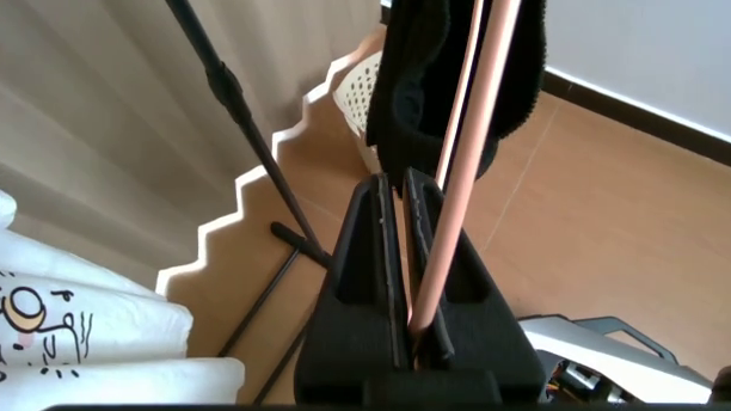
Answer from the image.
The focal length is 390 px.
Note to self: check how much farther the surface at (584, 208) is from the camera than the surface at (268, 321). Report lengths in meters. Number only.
0.18

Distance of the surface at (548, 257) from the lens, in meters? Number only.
1.31

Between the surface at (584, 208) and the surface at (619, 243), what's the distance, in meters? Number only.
0.16

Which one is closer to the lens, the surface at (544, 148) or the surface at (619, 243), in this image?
surface at (619, 243)

